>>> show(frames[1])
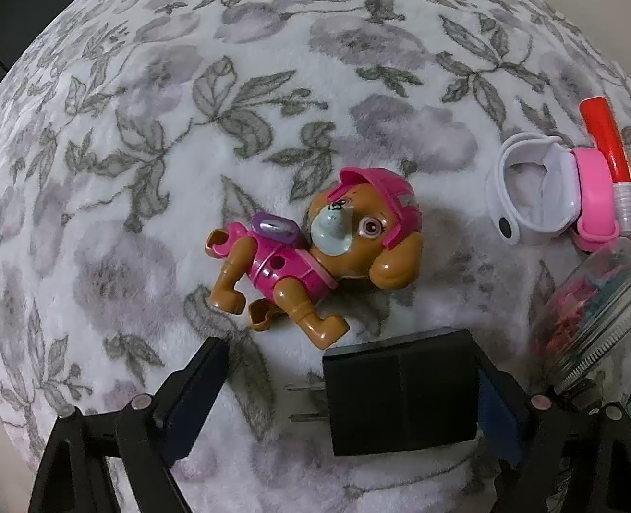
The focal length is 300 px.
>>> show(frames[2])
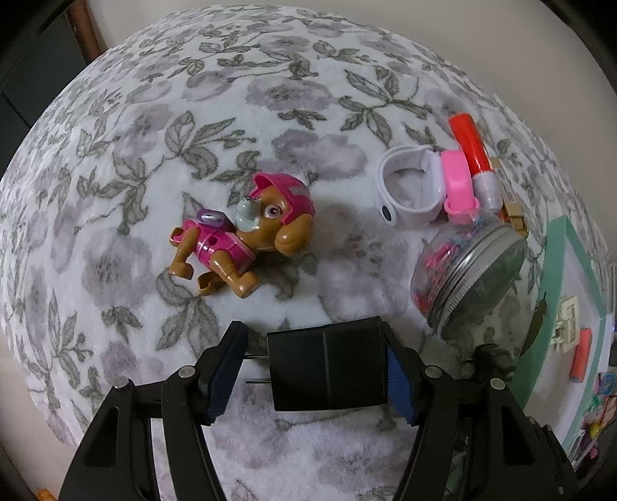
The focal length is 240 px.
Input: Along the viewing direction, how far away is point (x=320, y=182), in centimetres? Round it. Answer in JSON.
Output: {"result_cm": 14}
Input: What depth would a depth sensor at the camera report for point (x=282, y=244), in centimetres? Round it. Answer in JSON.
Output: {"result_cm": 10}
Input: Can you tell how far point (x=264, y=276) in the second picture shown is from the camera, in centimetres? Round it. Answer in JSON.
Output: {"result_cm": 13}
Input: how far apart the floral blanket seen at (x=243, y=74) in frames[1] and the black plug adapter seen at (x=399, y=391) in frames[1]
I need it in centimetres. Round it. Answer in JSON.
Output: {"result_cm": 17}
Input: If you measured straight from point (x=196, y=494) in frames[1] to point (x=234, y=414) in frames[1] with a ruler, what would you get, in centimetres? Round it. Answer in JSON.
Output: {"result_cm": 6}
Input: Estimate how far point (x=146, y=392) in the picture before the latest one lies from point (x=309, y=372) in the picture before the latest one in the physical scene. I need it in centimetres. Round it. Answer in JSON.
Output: {"result_cm": 8}
